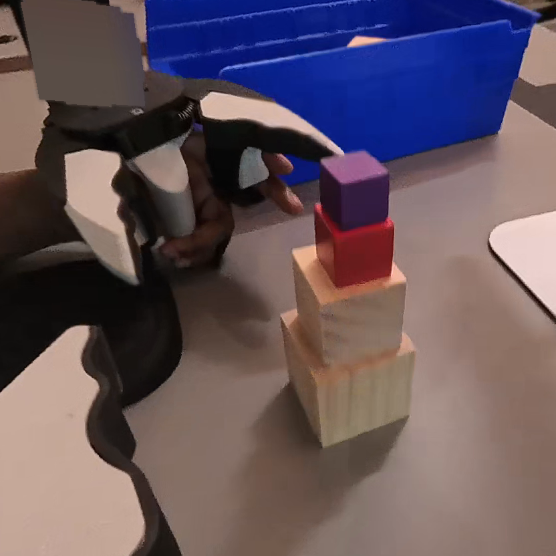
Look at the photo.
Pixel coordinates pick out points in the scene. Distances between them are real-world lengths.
[INFO] Euclidean pixel 298,46–pixel 195,238: 34.1 cm
[INFO] pixel 305,76 depth (from camera): 41.4 cm
[INFO] pixel 222,313 vs pixel 363,231 depth delta: 14.4 cm
[INFO] distance camera to pixel 195,238: 35.7 cm
[INFO] pixel 303,447 depth value: 26.4 cm
